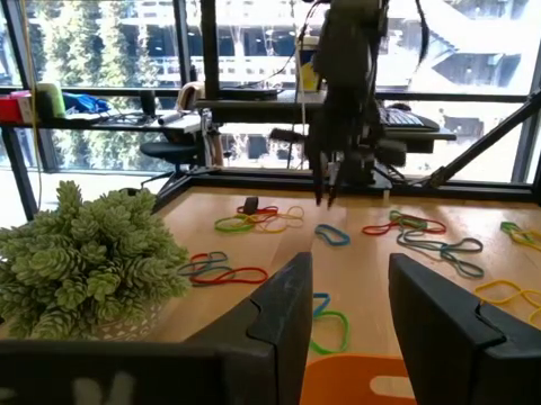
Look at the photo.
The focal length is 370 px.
Q1. Tell me how far into the scene pixel (x=251, y=45) sits, measured from the camera. [m] Answer in JSON.
A1. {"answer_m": 2.68}

Q2. Distance of pixel (x=32, y=330) from camera < 0.6 m? Answer in JSON.
A2. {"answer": true}

Q3. Give me the depth of pixel (x=516, y=48). [m] Answer in JSON.
A3. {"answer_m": 2.43}

Q4. camera distance: pixel (x=113, y=102) less than pixel (x=210, y=306)? Answer in JSON.
A4. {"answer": false}

